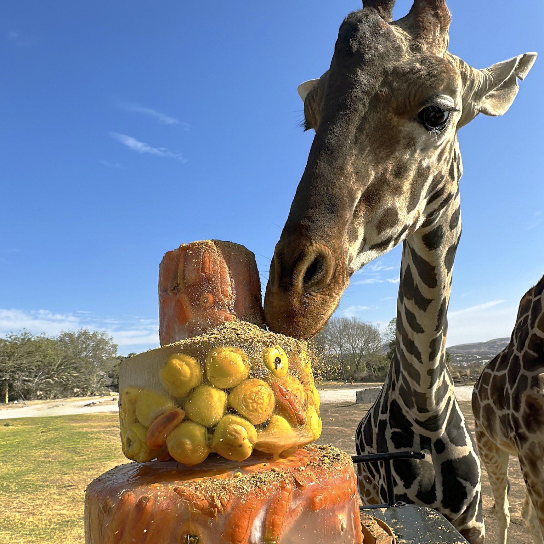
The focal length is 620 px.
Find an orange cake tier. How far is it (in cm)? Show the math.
Position in the image: (207, 289)
Edges: (159, 312), (255, 264)
Span in the image = sqrt((255 - 159)^2 + (312 - 264)^2) = 107 px
Physical span: about 16.2 cm
Depth = focal length * physical span / span in the image = 620 * 16.2 / 107 = 93.9 cm
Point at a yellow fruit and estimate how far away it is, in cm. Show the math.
Position in the image: (188, 443)
Edges: (182, 421), (194, 464)
Span in the image = sqrt((194 - 182)^2 + (464 - 421)^2) = 45 px
Physical span: about 5.9 cm
Depth = focal length * physical span / span in the image = 620 * 5.9 / 45 = 81.3 cm
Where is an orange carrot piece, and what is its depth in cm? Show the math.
Position in the image: (163, 428)
Edges: (148, 445), (180, 408)
Span in the image = sqrt((180 - 148)^2 + (445 - 408)^2) = 49 px
Physical span: about 6.6 cm
Depth = focal length * physical span / span in the image = 620 * 6.6 / 49 = 83.5 cm
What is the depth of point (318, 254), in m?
1.06
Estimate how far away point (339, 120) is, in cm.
124.5
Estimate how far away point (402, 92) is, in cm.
128.2
